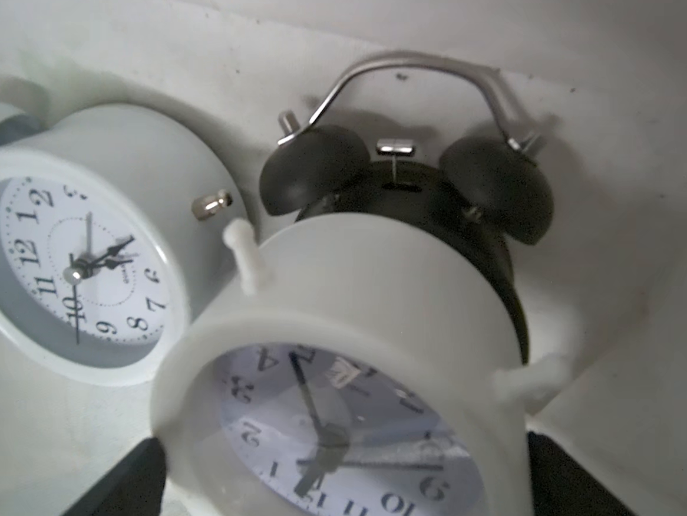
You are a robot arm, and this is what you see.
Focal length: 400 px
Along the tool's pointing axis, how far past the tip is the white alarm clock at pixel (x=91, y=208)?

5.3 cm.

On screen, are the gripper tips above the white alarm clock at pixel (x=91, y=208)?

No.

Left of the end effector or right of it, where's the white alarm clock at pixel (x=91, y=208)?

Left.

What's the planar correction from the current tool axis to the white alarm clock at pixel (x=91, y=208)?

Left 8.6 cm and up 3.6 cm.

